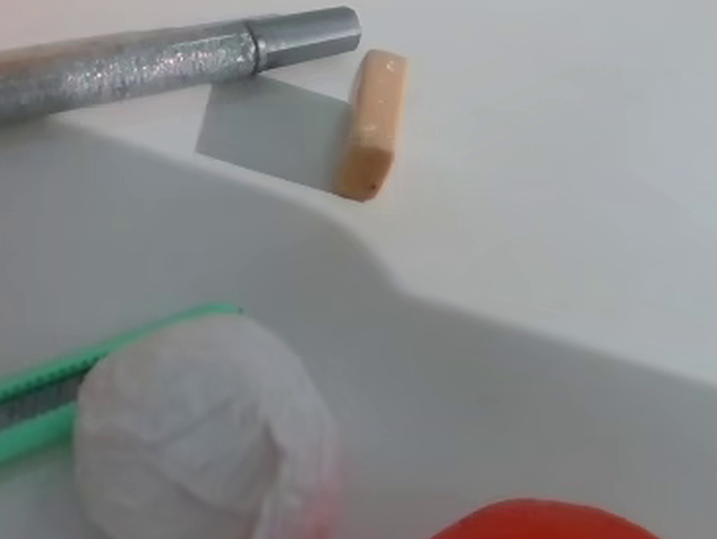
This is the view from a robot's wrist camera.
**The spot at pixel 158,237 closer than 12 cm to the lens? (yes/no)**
no

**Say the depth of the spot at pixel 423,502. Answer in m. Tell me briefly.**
The distance from the camera to the spot at pixel 423,502 is 0.266 m.

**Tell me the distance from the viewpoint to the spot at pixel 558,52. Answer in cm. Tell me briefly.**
The spot at pixel 558,52 sits 35.7 cm from the camera.

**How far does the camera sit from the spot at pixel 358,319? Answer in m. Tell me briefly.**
The spot at pixel 358,319 appears at a camera distance of 0.287 m.

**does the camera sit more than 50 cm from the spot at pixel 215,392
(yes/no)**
no

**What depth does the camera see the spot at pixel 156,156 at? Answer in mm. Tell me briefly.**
From the viewpoint of this photo, the spot at pixel 156,156 is 294 mm away.

